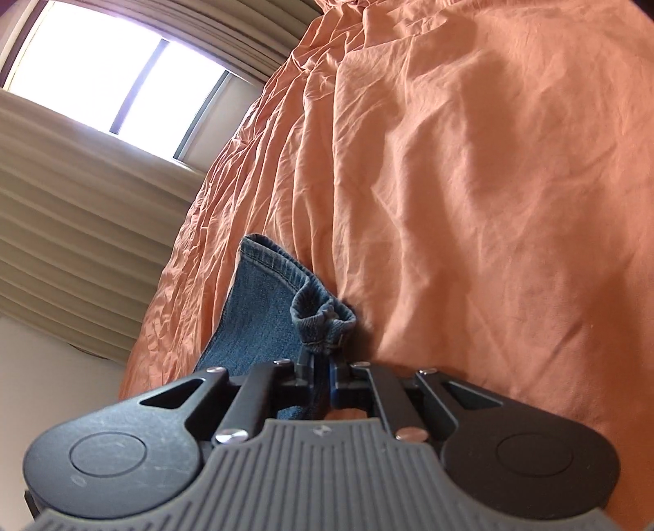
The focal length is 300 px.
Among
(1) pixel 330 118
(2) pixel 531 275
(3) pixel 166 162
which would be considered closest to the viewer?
(2) pixel 531 275

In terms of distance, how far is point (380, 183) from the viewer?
171 mm

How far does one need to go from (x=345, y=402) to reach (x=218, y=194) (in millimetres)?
547

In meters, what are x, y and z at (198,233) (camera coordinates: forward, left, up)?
(0.618, 0.283, 0.094)

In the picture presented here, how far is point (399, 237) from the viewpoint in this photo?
0.474 feet

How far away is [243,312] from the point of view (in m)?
0.242

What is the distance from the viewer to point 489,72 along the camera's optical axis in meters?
0.121

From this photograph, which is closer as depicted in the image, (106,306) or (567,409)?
(567,409)

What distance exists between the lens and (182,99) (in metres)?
1.294

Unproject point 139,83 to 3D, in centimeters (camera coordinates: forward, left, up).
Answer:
(114.6, 100.8, 103.1)

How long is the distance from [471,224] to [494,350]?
0.164 ft

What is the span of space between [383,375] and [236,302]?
0.193 meters

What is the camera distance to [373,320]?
13.8 centimetres

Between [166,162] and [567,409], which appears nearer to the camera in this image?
[567,409]

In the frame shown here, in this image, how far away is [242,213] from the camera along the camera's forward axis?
387 millimetres

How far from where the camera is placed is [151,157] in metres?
1.211

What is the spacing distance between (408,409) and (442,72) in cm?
18.7

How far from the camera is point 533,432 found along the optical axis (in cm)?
4.9

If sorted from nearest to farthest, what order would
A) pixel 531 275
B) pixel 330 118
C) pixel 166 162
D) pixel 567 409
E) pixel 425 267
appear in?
pixel 567 409, pixel 531 275, pixel 425 267, pixel 330 118, pixel 166 162

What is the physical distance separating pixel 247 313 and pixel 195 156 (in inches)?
56.81

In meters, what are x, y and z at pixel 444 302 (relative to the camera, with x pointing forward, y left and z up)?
(0.111, -0.044, -0.010)

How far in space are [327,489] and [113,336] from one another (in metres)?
2.085

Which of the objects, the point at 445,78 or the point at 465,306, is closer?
the point at 465,306
